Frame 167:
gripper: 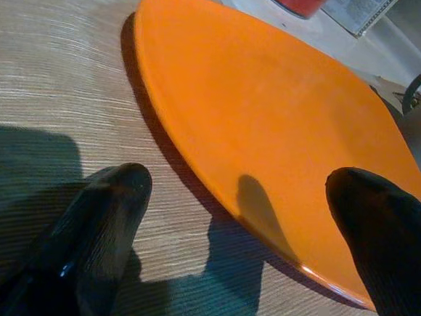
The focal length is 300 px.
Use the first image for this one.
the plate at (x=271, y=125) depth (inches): 7
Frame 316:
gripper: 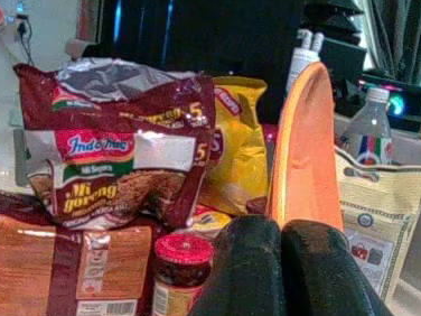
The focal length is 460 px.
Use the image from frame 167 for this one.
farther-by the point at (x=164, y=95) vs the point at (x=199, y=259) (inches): 1
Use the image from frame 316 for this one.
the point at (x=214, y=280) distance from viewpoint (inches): 3
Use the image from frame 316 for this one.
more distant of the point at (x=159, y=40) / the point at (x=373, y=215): point at (x=159, y=40)
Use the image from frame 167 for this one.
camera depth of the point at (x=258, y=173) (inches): 5
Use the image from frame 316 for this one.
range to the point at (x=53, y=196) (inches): 18
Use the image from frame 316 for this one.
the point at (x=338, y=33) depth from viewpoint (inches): 44
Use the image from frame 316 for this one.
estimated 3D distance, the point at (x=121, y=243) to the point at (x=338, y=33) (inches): 33
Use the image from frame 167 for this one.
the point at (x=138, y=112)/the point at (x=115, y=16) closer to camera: point at (x=138, y=112)
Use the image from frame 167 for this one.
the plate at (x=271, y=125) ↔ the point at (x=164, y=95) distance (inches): 3
